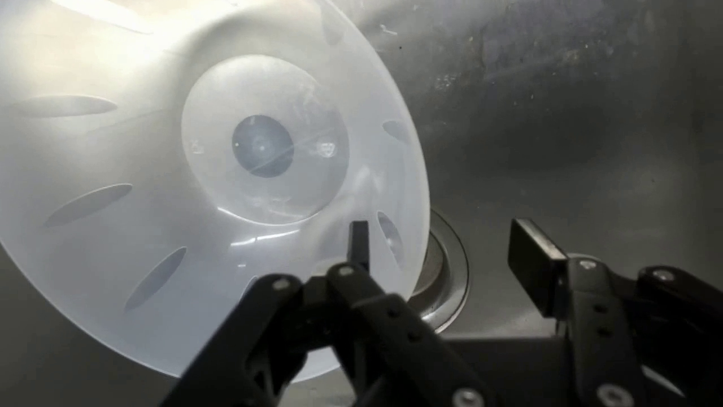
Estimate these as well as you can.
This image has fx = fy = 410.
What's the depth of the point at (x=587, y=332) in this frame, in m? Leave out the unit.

0.084

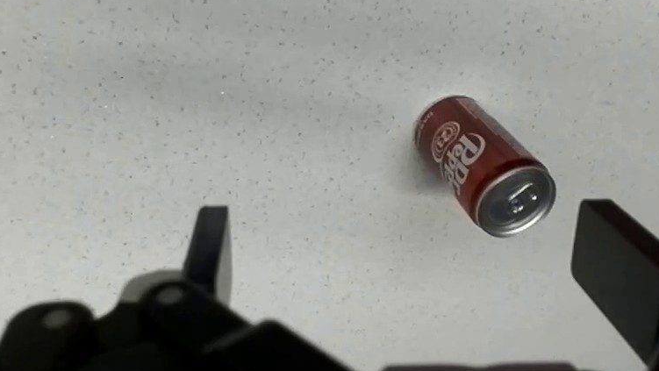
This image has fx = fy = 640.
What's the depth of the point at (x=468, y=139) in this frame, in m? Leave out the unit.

0.439

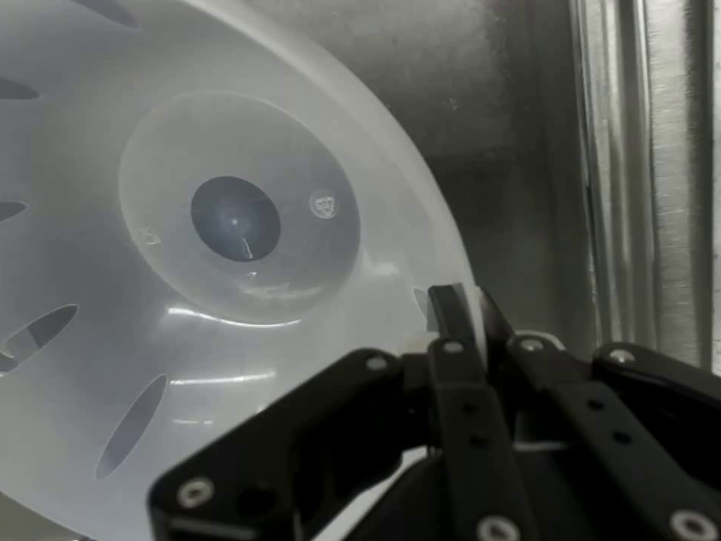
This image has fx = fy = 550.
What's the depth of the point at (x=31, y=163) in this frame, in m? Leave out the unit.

0.213

